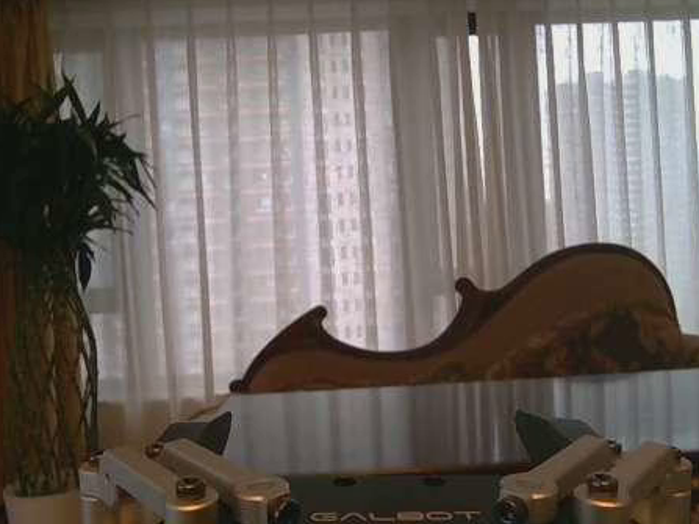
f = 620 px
What's the z-distance of point column 179, row 229 from the camera? [m]
2.85
Please report the distance between the lens and point column 549, row 163. [m]
2.97
What distance is point column 233, row 305 from the camera at? [m]
2.85
how far away is point column 549, row 163 from point column 343, row 465
[m]
2.65
What's the as-the-crow-flies distance from point column 233, row 305 to point column 332, row 288? [m]
0.46
What's the depth to point column 172, row 139? [m]
2.86
